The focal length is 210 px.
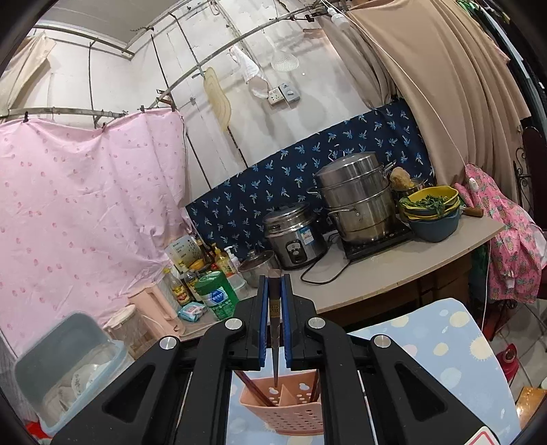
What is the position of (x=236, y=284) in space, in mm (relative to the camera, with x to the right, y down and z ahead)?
(-169, 241, 903)

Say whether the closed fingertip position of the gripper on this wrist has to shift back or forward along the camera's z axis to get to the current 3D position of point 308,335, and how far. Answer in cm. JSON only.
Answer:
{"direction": "back", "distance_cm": 5.5}

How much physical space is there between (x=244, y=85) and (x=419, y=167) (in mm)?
1093

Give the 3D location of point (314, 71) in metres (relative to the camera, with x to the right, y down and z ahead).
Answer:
(0.234, -0.940, 0.984)

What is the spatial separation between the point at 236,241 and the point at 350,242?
2.420ft

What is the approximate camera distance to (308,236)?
35.30 inches

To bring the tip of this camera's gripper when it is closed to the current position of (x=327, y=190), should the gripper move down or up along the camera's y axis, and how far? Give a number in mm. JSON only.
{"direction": "up", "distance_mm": 185}

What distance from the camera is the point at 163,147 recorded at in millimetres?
1079

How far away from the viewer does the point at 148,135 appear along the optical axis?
974 millimetres

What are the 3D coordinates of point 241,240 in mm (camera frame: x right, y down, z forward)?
(-204, 67, 1305)

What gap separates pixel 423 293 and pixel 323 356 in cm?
84.1

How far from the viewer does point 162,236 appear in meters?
1.060

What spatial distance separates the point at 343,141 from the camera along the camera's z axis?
38.46 inches

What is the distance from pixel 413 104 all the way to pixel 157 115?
4.671 ft

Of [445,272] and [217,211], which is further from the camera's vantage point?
[217,211]

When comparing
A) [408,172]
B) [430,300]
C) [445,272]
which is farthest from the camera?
[408,172]

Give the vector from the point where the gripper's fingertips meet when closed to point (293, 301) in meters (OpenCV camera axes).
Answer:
(0.007, -0.003, -0.034)

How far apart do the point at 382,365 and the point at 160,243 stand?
1.200 metres

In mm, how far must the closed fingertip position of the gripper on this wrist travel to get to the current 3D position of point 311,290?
641

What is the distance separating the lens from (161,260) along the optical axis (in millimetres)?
1011

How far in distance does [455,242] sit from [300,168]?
0.805 m

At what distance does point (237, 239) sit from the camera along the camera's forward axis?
1.306 meters

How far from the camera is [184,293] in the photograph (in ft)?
3.287

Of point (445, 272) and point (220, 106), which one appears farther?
point (220, 106)

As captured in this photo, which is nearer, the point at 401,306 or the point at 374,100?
the point at 401,306

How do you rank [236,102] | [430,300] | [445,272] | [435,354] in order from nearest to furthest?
[435,354], [445,272], [430,300], [236,102]

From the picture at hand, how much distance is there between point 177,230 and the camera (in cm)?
118.9
